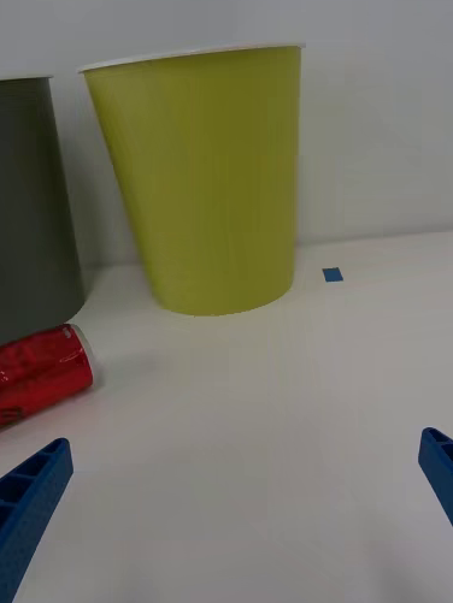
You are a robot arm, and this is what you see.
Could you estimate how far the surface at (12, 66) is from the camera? 20.5 inches
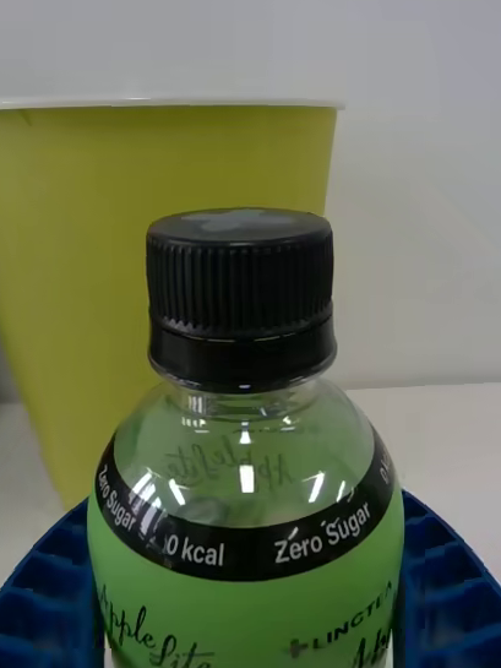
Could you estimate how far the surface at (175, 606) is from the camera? 3.5 inches
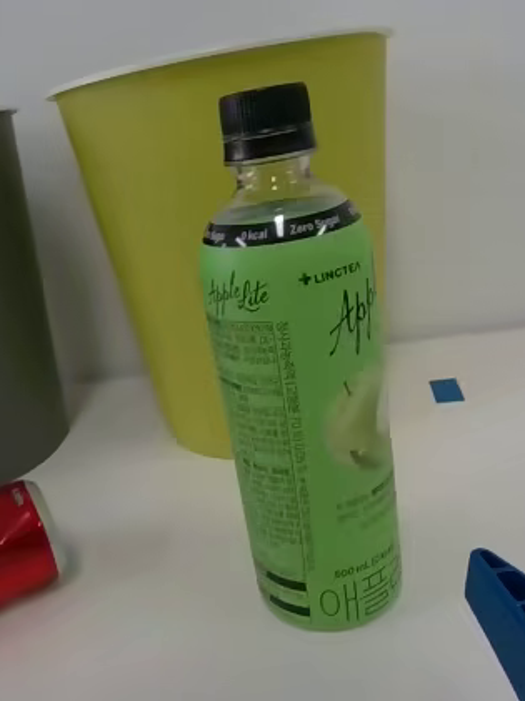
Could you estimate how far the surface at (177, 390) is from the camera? 16.0 inches
